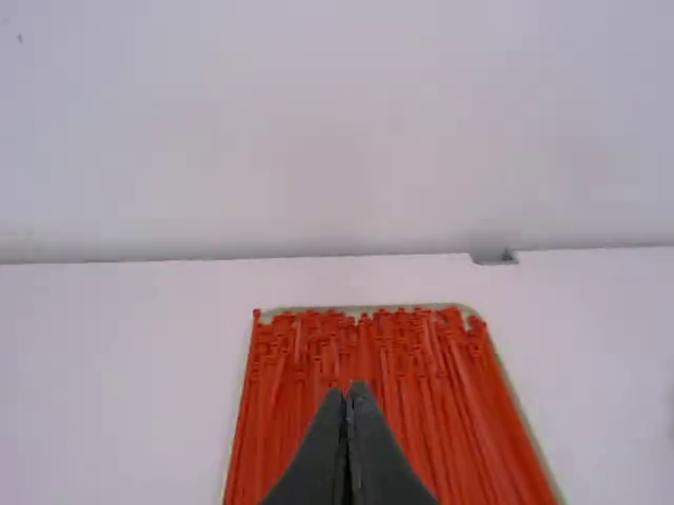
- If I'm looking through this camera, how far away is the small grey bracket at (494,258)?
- 0.626 meters, roughly.
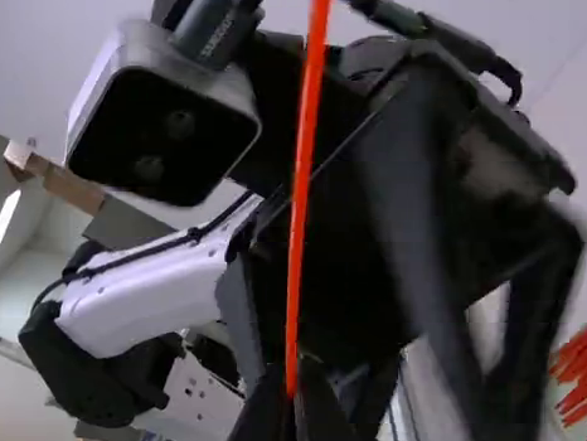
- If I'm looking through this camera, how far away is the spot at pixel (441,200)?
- 0.105 meters, roughly.
